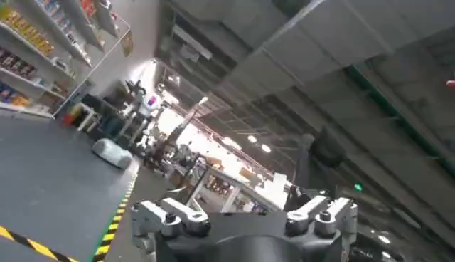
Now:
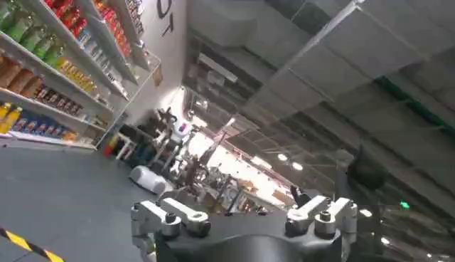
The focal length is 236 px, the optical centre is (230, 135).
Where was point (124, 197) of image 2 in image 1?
[85, 170]
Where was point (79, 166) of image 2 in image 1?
[32, 135]
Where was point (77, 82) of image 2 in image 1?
[29, 39]
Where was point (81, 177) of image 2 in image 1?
[34, 146]
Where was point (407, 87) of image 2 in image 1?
[371, 78]
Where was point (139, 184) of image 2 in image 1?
[103, 157]
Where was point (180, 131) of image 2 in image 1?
[149, 104]
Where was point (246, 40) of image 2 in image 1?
[223, 15]
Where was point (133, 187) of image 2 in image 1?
[95, 160]
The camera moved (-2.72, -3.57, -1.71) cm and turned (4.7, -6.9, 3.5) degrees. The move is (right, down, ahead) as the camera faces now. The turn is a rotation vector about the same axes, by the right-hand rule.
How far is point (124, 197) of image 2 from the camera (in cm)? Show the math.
In image 1: (85, 170)
Lens distortion: small
Without the rotation = (85, 170) rotated by (-4.7, 6.9, -3.5) degrees = (122, 195)
Parallax in x = 122 - 124 = -2 px, too small to triangulate
Depth ≈ 284.6 cm
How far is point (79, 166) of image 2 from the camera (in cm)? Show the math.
In image 1: (32, 135)
Lens distortion: small
Without the rotation = (32, 135) rotated by (-4.7, 6.9, -3.5) degrees = (76, 164)
Parallax in x = 76 - 79 = -3 px, too small to triangulate
Depth ≈ 294.3 cm
